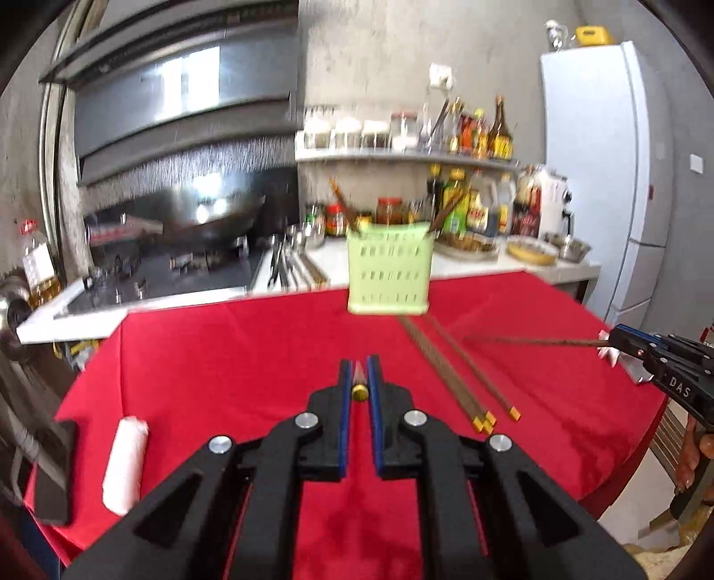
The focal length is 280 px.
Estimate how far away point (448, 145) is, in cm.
78.6
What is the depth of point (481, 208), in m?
0.90
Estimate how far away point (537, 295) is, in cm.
51.0
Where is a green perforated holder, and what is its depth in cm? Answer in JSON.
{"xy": [390, 258], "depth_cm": 42.7}
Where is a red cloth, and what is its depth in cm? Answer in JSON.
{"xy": [236, 367], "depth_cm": 34.2}
